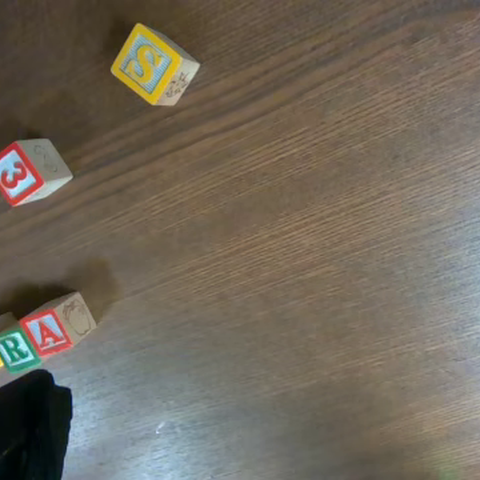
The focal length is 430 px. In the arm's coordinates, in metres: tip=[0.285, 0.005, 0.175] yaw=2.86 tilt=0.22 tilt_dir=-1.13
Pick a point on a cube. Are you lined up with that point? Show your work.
Cube: at (28, 171)
Where the gripper would land: (314, 219)
Offset right in the image ~ -0.169 m
Offset up in the image ~ 0.030 m
Image right, in the arm's axes = (cos(yaw), sin(yaw)) = (cos(2.86), sin(2.86)) = (-0.961, 0.278)
Image up, in the arm's axes = (-sin(yaw), cos(yaw)) = (-0.278, -0.961)
Move = offset right * image right + offset up * image up = -0.169 * (-0.961, 0.278) + 0.030 * (-0.278, -0.961) = (0.154, -0.076) m
Target = tip + move = (0.285, 0.005) + (0.154, -0.076) = (0.439, -0.071) m
Length of the move = sqrt(0.154**2 + (-0.076)**2) = 0.172 m
Lined up (within 0.02 m)? 0.172 >= 0.02, so no
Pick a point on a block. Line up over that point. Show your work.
Block: at (154, 67)
Where the gripper would land: (314, 219)
Offset right in the image ~ -0.085 m
Offset up in the image ~ 0.087 m
Image right, in the arm's axes = (cos(yaw), sin(yaw)) = (cos(2.86), sin(2.86)) = (-0.961, 0.278)
Image up, in the arm's axes = (-sin(yaw), cos(yaw)) = (-0.278, -0.961)
Move = offset right * image right + offset up * image up = -0.085 * (-0.961, 0.278) + 0.087 * (-0.278, -0.961) = (0.057, -0.107) m
Target = tip + move = (0.285, 0.005) + (0.057, -0.107) = (0.342, -0.102) m
Length of the move = sqrt(0.057**2 + (-0.107)**2) = 0.121 m
Lined up before moving (within 0.02 m)? 0.121 >= 0.02, so no
